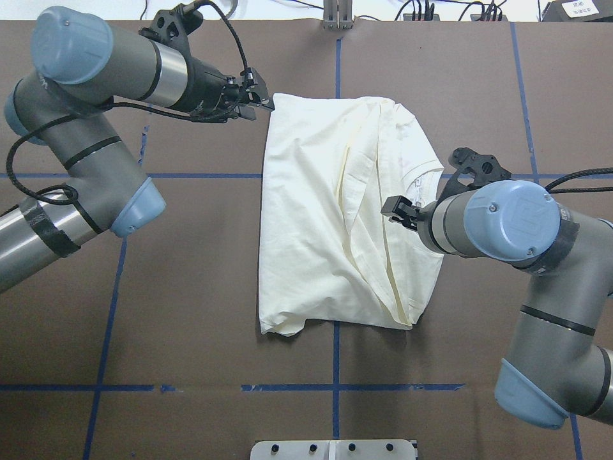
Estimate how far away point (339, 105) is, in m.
0.93
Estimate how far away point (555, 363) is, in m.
0.44
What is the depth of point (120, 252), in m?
0.83
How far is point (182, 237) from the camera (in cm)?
85.2
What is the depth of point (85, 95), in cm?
50.2
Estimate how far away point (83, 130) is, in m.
0.53
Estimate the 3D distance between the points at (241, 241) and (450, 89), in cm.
55.3
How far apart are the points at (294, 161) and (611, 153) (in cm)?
65.7
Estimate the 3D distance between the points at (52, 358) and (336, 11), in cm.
88.0
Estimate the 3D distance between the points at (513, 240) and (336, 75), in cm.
69.8
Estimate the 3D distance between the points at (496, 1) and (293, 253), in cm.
87.0
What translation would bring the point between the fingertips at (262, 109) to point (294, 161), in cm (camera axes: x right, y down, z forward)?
3.4, 6.5, 15.0
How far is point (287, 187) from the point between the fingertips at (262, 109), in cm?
17.1
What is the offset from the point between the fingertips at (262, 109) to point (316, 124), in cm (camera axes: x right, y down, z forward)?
7.8, -1.3, 16.3
